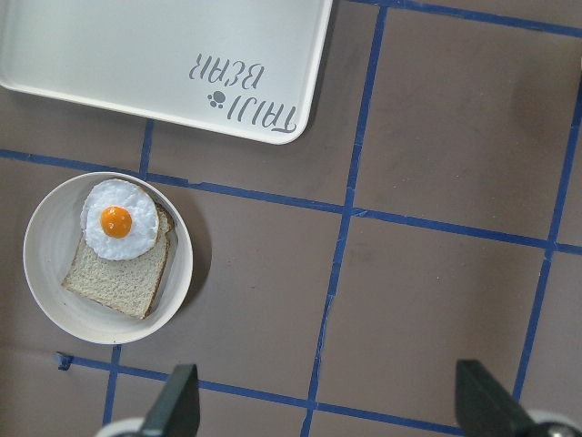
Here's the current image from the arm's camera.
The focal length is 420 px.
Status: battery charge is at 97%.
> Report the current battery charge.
The battery charge is at 97%.
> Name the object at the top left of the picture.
A white tray
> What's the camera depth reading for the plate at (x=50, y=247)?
0.496 metres
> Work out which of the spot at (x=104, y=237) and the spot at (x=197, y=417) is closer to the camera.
The spot at (x=197, y=417)
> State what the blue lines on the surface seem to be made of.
Tape
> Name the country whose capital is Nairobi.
Kenya
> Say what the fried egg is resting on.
The fried egg is on a slice of bread.
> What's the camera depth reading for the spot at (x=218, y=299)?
0.502 metres
